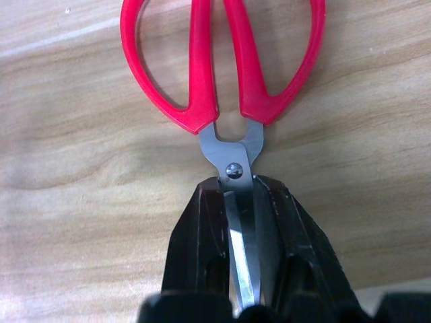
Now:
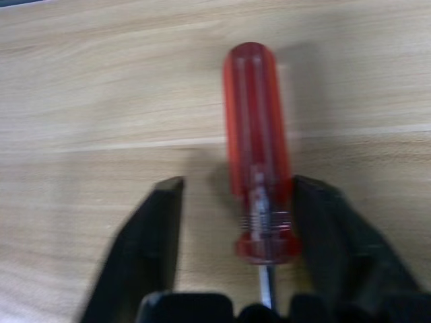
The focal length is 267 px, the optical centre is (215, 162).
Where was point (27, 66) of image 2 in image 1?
out of view
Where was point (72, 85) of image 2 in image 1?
out of view
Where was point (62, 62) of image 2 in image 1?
out of view
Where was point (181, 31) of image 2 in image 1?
out of view
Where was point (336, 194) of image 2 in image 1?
on the gripper
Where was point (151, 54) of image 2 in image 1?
out of view
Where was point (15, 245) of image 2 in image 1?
out of view
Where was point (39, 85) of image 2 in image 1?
out of view
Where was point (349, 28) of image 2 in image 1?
out of view
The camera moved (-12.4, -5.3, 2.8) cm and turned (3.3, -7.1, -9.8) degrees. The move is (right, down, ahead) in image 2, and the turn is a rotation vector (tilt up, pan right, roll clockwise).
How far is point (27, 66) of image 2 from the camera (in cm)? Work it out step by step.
In image 1: out of view, so can't triangulate
Depth by eye ≈ 16.7 cm
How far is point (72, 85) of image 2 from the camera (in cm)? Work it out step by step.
In image 1: out of view, so can't triangulate
Depth by eye ≈ 15.5 cm
